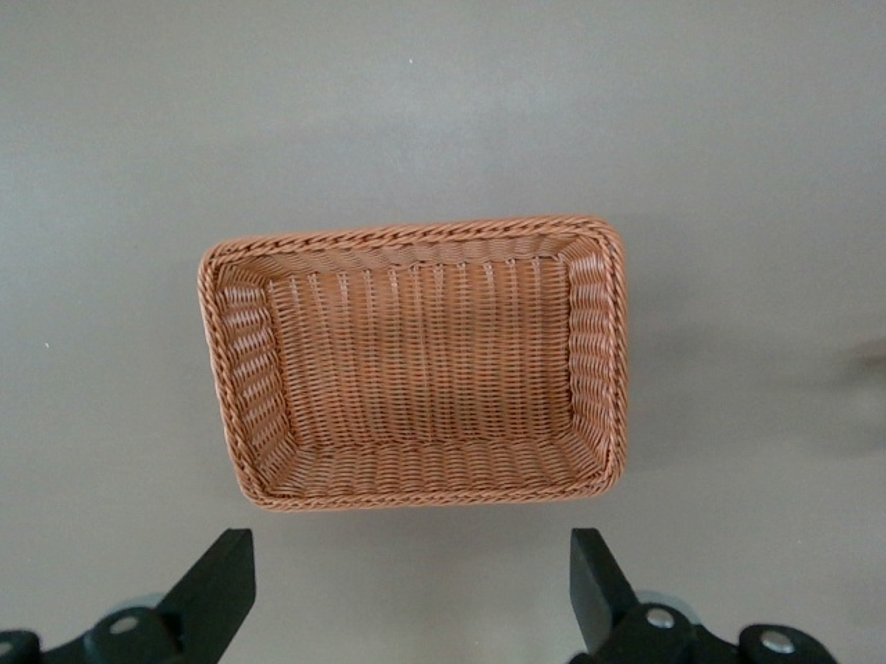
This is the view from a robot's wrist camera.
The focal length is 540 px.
In the end effector's own frame, reaching the brown basket located at 402,365 takes a move of 0.032 meters to the left, 0.007 meters up and 0.338 meters forward.
